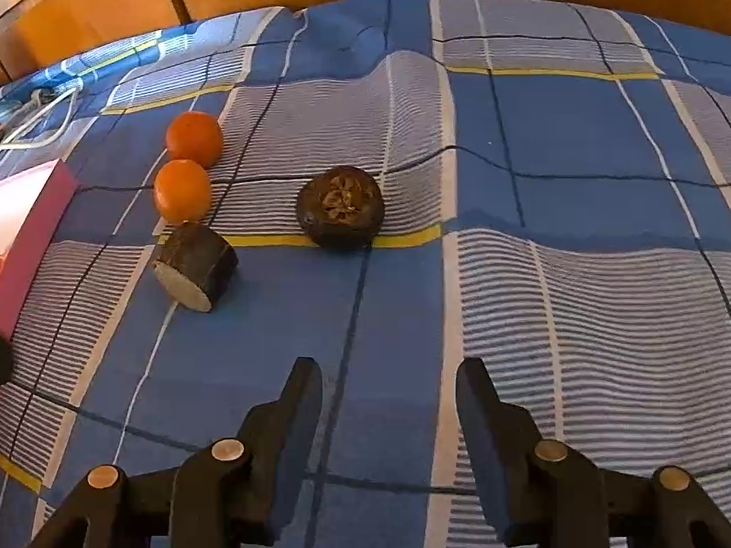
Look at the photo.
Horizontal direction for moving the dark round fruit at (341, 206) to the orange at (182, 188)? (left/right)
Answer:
left
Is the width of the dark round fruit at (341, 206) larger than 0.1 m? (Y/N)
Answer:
N
